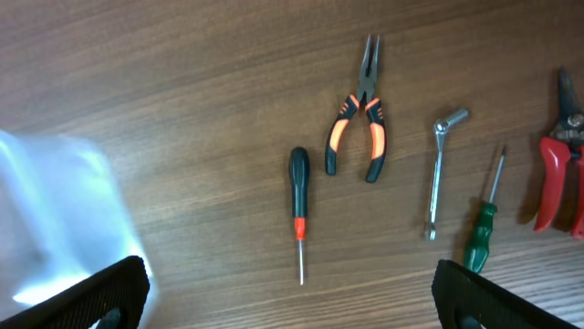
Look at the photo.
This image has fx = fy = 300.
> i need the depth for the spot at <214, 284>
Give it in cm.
approximately 33.6 cm
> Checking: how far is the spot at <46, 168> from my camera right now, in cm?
approximately 38.3 cm
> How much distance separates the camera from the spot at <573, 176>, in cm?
approximately 29.9 cm
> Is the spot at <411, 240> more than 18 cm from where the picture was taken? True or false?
true
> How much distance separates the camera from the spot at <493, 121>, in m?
approximately 0.315 m
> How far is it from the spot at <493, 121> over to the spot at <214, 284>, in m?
approximately 0.355 m
